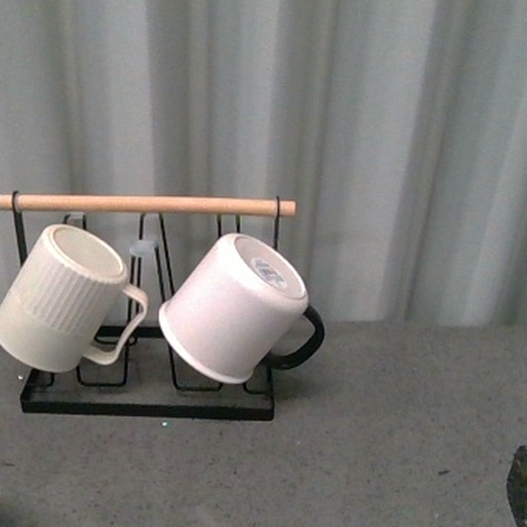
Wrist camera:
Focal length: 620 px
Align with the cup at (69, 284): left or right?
Left

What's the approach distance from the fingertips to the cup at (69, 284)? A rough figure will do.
34 cm

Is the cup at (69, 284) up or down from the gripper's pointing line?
Down

